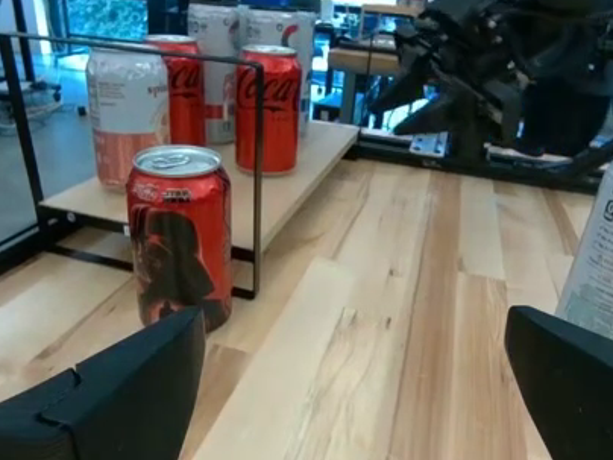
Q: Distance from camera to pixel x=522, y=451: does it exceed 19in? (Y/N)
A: N
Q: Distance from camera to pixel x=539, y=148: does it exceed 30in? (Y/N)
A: N
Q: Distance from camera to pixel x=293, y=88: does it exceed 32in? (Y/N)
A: N
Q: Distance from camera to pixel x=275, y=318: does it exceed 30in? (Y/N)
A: N
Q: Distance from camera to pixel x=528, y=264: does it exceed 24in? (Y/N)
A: N
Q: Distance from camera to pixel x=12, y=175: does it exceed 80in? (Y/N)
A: Y
